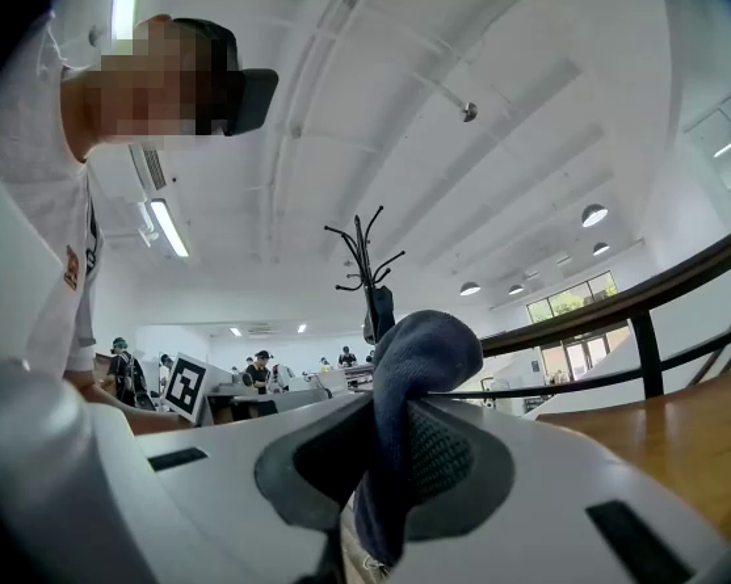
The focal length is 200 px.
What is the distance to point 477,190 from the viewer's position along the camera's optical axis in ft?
12.941

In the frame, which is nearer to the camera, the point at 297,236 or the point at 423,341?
the point at 423,341

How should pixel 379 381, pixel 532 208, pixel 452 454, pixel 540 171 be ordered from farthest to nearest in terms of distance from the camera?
pixel 532 208, pixel 540 171, pixel 379 381, pixel 452 454

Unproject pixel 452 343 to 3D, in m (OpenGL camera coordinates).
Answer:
(0.047, -0.028, -0.100)

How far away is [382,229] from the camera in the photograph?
4915 mm

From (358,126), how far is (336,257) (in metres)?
3.315

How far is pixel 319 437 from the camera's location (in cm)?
6.6

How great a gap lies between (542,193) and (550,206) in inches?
24.96

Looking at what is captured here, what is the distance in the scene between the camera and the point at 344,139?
2.849 metres

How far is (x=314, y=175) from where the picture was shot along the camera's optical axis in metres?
3.302

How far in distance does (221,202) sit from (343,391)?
12.954ft

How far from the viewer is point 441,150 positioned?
316.8 cm

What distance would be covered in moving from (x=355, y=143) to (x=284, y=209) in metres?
1.818

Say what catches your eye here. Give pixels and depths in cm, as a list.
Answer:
- coat stand [364,264]: 108.9 cm
- dark blue cloth [417,348]: 10.1 cm

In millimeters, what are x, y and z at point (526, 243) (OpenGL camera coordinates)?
(5117, 1594, -5052)

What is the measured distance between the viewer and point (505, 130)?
263.8cm

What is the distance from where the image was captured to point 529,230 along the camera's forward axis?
180.53 inches

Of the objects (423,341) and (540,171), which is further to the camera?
(540,171)
